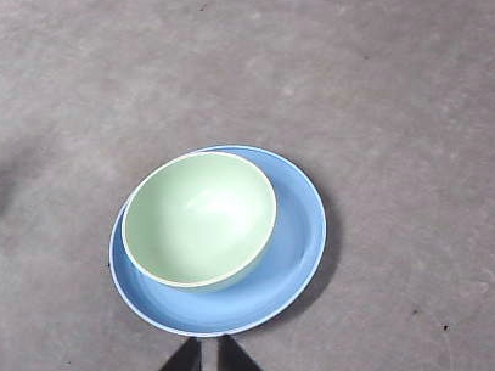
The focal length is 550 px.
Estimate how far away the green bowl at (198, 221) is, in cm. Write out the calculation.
Physical size ≈ 13.2 cm
Edges: (123, 221), (274, 221)
Size in the image = 274 - 123 = 151 px
Distance from the camera = focal length · physical size / size in the image = 550 · 13.2 / 151 = 48.1 cm
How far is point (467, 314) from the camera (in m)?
0.428
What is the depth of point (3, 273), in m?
0.557
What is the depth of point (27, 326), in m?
0.517
